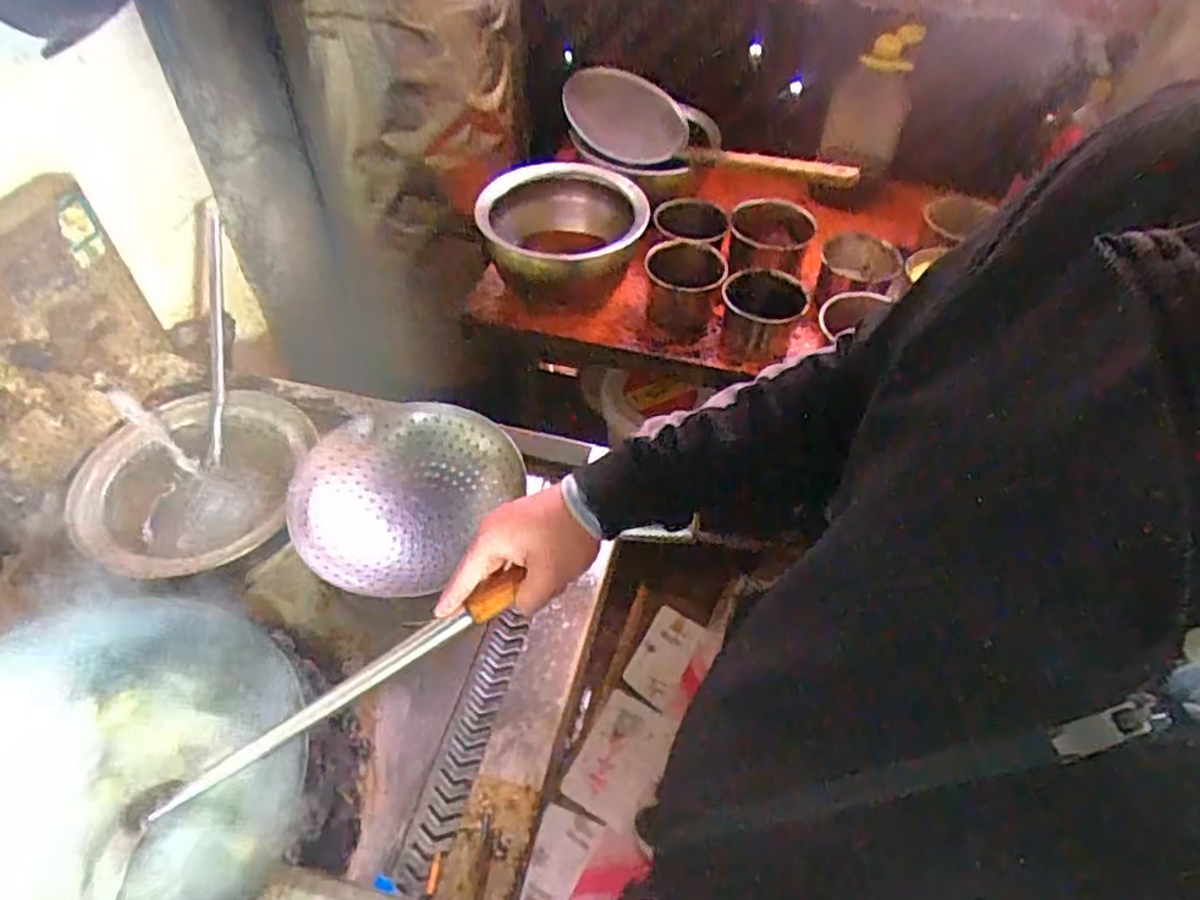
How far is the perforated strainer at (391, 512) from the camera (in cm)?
94.1
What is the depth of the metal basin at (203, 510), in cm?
93.6
